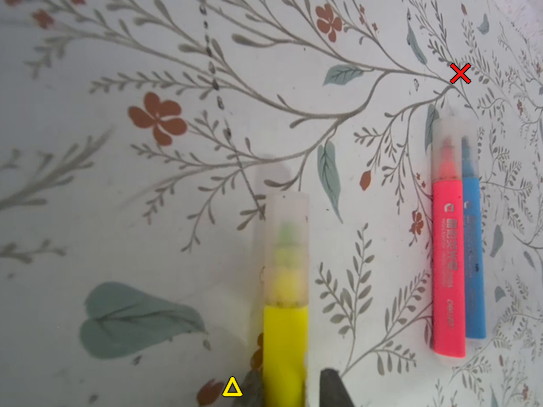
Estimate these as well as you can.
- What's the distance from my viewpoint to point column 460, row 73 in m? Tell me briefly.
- Roughly 0.202 m.
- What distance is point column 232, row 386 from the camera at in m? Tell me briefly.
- Estimated at 0.093 m.
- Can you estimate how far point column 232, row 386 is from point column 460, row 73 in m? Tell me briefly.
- Roughly 0.235 m.
